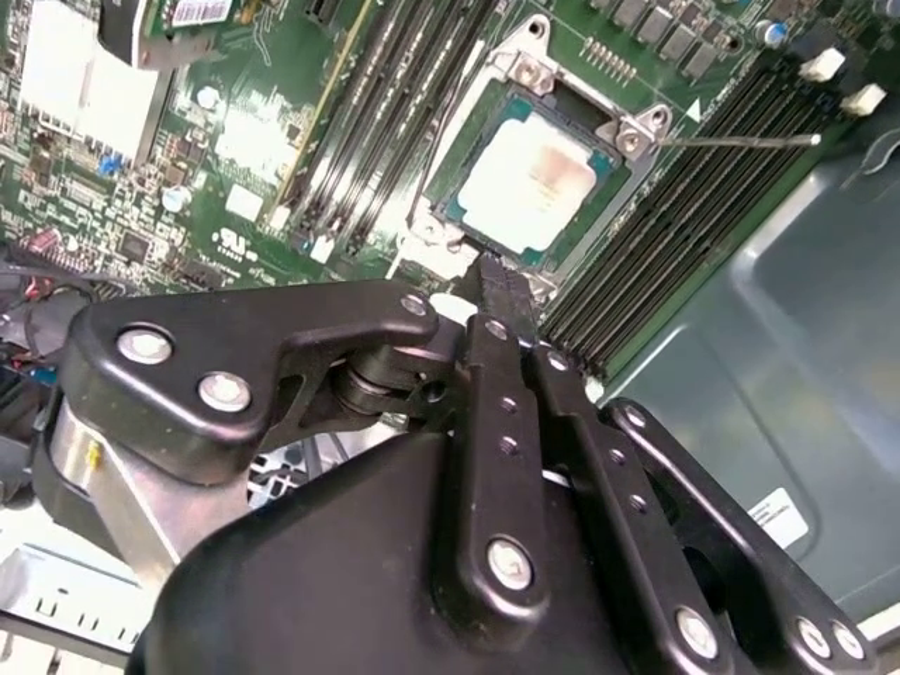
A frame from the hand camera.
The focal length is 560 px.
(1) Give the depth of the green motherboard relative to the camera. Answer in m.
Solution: 0.213 m
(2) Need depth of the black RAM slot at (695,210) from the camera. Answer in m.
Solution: 0.223 m
